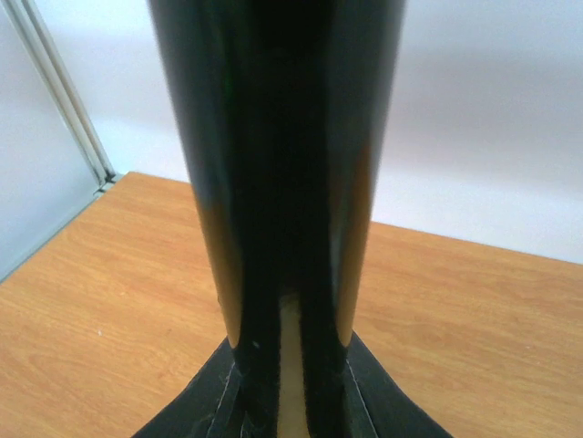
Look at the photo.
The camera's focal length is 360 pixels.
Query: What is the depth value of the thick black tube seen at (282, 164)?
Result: Around 0.055 m.
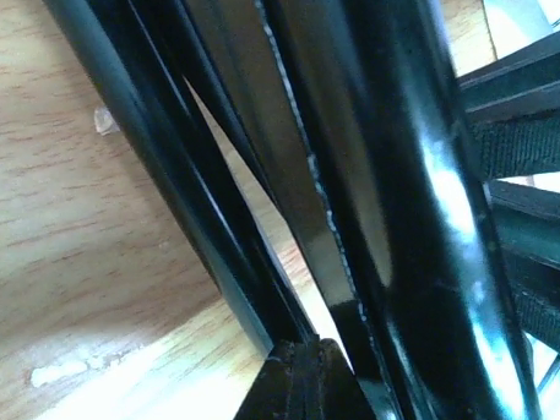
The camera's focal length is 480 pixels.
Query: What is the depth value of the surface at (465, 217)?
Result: Around 0.060 m.
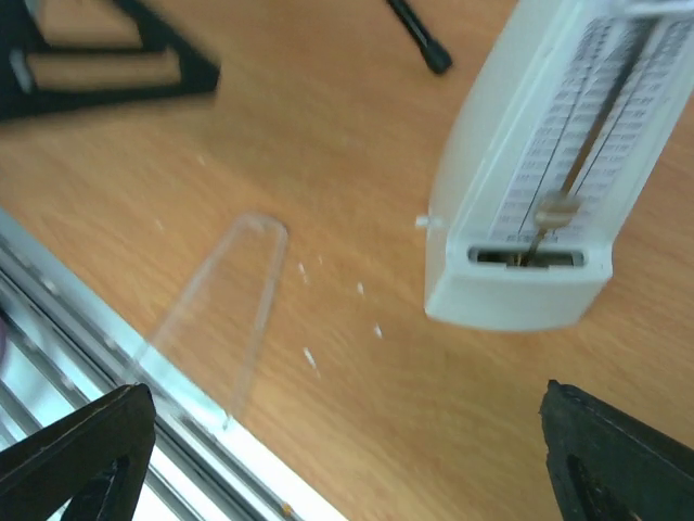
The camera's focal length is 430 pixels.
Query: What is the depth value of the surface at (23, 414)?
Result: Around 0.274 m.
